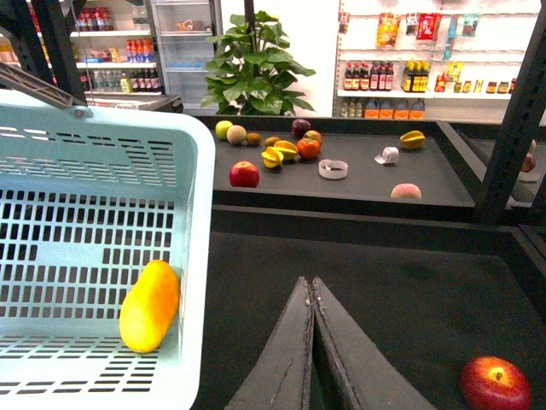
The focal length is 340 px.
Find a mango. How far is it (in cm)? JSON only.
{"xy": [150, 306], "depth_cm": 39.7}
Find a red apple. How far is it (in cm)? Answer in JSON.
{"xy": [496, 383], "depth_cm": 45.3}
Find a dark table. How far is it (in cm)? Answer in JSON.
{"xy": [409, 282], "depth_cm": 70.7}
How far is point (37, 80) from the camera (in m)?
0.265
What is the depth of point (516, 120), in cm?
64.4
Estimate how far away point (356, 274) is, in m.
0.729
